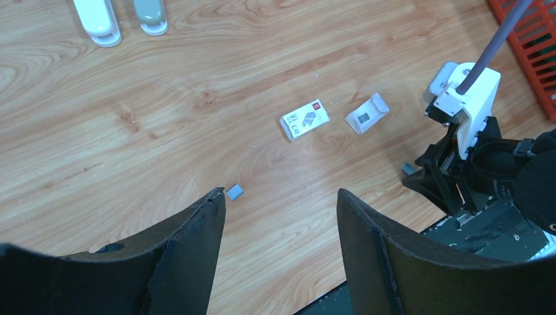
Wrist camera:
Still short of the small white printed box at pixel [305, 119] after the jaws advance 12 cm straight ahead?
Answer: Yes
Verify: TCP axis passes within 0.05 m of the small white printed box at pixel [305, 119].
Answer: No
